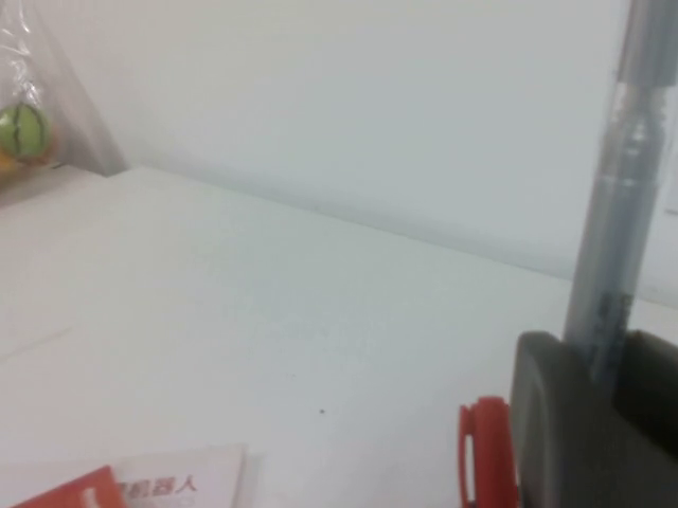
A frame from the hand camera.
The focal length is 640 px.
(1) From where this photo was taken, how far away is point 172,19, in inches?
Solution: 29.3 inches
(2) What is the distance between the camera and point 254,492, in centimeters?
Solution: 36.9 centimeters
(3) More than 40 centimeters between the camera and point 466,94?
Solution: yep
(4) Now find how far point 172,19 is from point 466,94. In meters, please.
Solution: 0.391 meters
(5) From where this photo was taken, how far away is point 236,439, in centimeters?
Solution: 41.2 centimeters
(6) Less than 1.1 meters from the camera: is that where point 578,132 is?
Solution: yep
